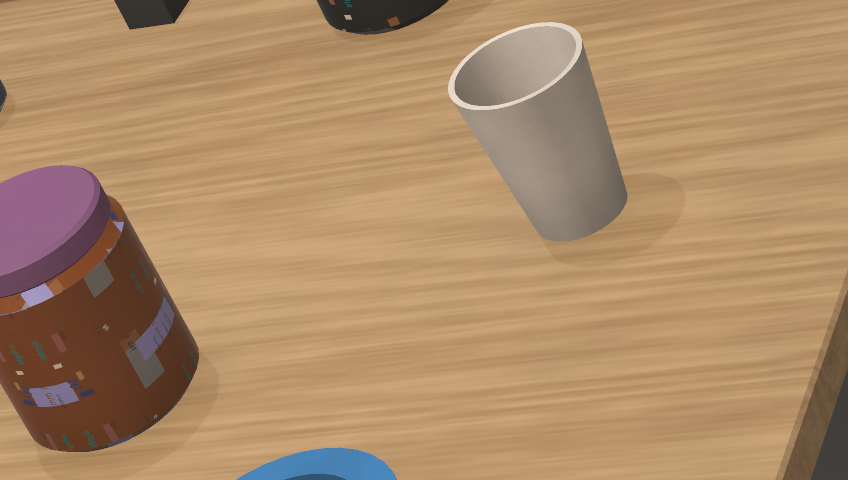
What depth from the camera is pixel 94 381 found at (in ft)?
5.208

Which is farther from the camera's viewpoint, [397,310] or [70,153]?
[70,153]

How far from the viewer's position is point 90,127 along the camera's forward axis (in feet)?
6.135

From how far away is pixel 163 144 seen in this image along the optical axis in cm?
182.4

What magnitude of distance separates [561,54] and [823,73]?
0.421 ft

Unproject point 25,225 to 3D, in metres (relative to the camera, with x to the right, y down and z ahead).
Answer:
(-0.180, -0.007, 1.581)

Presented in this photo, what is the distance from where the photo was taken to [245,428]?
62.31 inches

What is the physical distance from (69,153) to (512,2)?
0.253m

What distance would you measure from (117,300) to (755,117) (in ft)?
1.009

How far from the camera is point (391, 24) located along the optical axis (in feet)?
5.953

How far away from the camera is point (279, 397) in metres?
1.592

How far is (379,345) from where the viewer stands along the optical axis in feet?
5.229

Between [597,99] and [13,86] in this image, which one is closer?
[597,99]

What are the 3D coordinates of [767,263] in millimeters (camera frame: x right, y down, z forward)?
(150, 10, 1525)

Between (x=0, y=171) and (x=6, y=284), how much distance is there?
31.8 cm

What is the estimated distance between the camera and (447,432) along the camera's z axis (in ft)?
4.983
